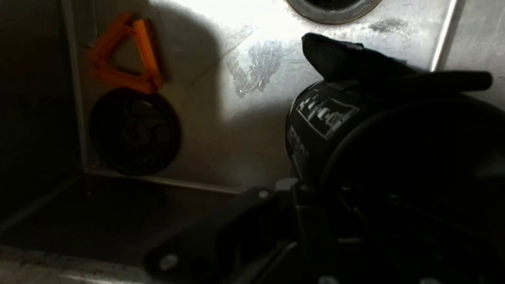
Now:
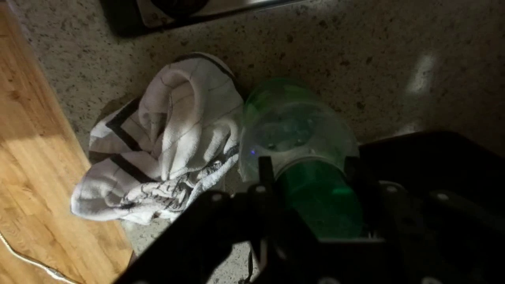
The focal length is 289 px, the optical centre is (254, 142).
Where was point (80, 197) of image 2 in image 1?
out of view
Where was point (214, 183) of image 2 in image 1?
out of view
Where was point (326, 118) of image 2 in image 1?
moved
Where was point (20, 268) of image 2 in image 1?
out of view
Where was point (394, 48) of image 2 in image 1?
out of view
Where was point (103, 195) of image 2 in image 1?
out of view
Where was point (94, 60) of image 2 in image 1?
out of view
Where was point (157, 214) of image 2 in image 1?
out of view
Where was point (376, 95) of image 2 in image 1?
out of view
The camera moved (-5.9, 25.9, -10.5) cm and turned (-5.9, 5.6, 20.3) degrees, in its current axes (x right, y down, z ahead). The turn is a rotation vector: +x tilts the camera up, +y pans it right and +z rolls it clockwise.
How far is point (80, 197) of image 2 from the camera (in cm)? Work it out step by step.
In image 1: out of view, so can't triangulate
Depth by eye: about 34.2 cm
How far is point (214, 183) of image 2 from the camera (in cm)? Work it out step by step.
In image 1: out of view, so can't triangulate
Depth by eye: about 35.2 cm
